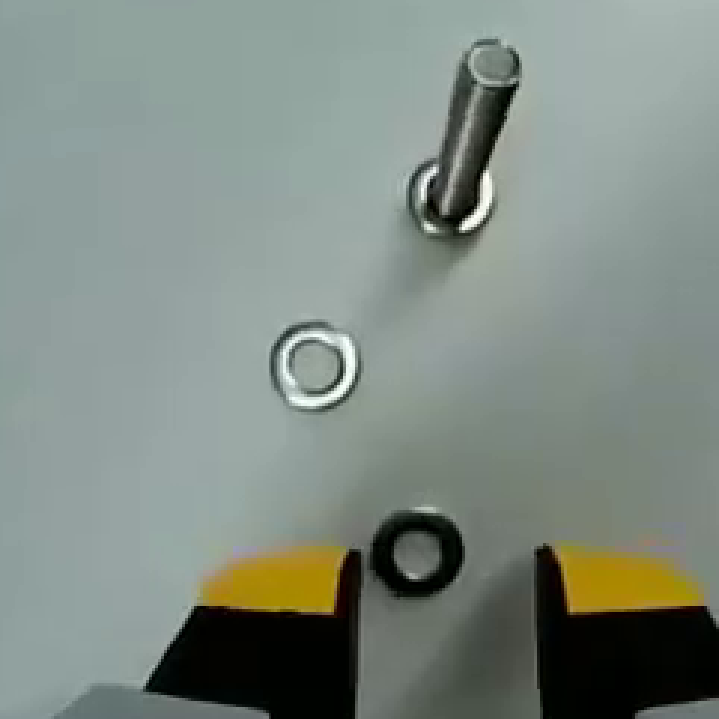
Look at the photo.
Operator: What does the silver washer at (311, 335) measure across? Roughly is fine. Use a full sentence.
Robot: A grasp on the silver washer at (311, 335) requires a jaw opening of about 19 millimetres.
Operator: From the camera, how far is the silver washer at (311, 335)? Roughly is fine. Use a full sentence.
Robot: The silver washer at (311, 335) is at a depth of 138 millimetres.
